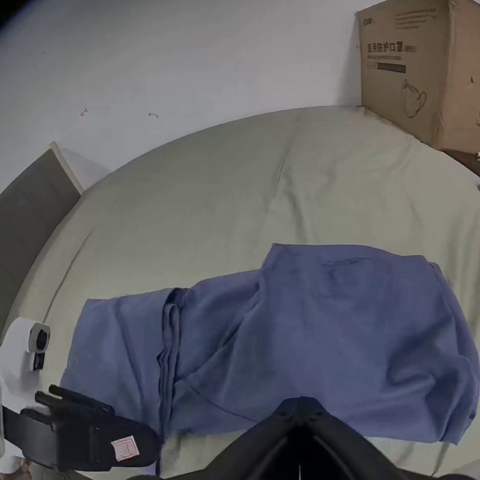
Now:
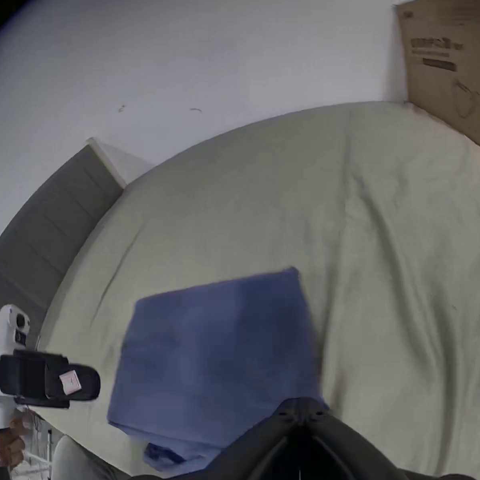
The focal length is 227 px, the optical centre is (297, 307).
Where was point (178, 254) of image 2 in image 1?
[118, 256]
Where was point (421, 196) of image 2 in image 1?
[347, 189]
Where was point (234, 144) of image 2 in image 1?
[184, 150]
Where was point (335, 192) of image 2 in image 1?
[263, 191]
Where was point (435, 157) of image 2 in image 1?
[371, 153]
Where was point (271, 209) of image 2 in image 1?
[202, 210]
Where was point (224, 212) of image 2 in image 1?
[162, 215]
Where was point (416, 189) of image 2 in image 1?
[344, 183]
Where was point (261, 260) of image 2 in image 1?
[186, 257]
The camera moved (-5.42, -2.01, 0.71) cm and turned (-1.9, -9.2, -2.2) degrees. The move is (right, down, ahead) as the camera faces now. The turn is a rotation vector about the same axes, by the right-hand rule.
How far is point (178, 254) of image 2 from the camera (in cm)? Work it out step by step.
Same point in image 1: (118, 256)
Lens distortion: too large to triangulate
Estimated depth ≈ 35.2 cm
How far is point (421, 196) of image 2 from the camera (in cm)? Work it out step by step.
Same point in image 1: (347, 189)
Lens distortion: too large to triangulate
Estimated depth ≈ 28.9 cm
